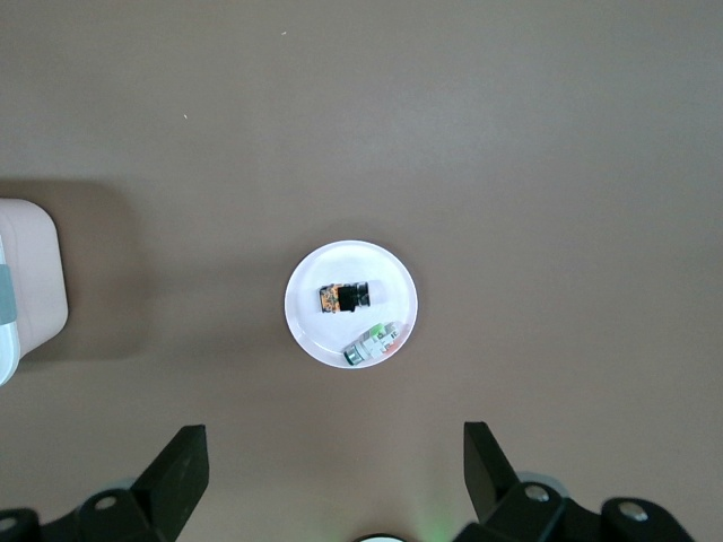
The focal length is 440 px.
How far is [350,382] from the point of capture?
0.649 metres

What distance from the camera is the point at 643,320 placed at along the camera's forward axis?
2.080 ft

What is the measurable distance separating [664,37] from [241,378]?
0.738 meters

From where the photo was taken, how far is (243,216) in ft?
1.970

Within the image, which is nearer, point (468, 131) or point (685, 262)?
point (468, 131)

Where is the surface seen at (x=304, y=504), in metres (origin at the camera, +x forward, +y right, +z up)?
(0.689, -0.094, -0.367)

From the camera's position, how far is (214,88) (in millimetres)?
567

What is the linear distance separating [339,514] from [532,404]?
0.350 meters

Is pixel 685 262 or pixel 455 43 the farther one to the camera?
pixel 685 262

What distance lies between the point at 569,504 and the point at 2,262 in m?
0.570

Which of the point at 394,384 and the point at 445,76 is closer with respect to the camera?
the point at 445,76

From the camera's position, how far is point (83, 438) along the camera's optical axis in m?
0.663

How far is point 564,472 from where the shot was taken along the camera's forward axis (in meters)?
0.682

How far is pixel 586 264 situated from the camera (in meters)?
0.617

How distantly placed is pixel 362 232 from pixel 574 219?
29.6 cm

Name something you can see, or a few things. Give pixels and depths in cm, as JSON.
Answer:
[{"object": "switch", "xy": [345, 296], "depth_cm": 59.2}]

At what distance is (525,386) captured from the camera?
2.142 ft

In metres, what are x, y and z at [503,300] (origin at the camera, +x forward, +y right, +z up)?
(0.627, 0.200, -0.040)
